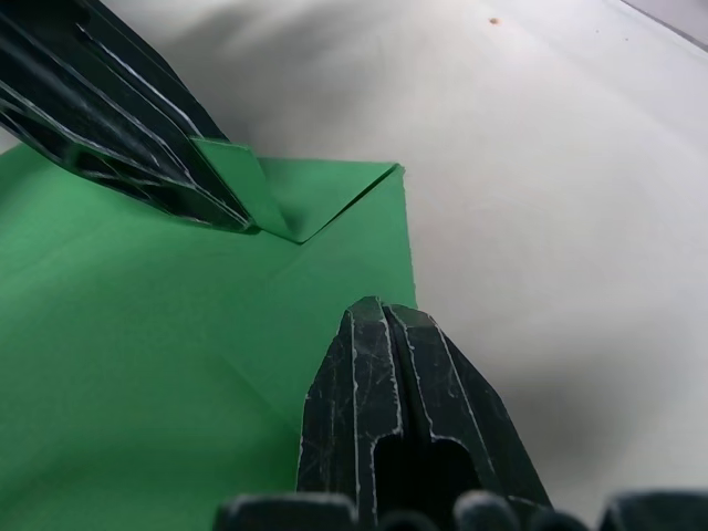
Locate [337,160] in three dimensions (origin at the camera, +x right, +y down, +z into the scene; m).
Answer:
(-0.005, -0.032, 0.135)

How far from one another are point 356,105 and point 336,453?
0.118 metres

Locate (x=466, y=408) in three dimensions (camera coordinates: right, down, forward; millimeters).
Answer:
(16, 21, 63)

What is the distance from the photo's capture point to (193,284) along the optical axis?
11.2 centimetres

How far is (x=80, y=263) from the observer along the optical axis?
0.114 metres

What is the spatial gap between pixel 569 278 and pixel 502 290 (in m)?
0.018

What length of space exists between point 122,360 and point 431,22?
158mm

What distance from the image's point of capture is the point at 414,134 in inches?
5.41

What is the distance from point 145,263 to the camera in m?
0.114

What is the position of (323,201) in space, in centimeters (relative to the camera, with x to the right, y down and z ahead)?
(-0.9, -1.7, 12.5)

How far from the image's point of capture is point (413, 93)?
0.148 m

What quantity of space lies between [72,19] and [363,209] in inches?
3.10

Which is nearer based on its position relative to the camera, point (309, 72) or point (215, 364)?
point (215, 364)

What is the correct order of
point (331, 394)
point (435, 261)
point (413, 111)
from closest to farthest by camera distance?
point (331, 394), point (435, 261), point (413, 111)

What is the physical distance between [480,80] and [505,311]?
8.8cm

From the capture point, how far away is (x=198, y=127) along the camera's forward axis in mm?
97

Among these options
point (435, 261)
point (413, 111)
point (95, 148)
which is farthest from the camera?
point (413, 111)

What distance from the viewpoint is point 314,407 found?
0.217 feet

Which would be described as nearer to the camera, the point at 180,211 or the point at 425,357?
the point at 425,357

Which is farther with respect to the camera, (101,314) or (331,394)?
(101,314)

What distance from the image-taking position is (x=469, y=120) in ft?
0.465

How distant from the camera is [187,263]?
114 mm
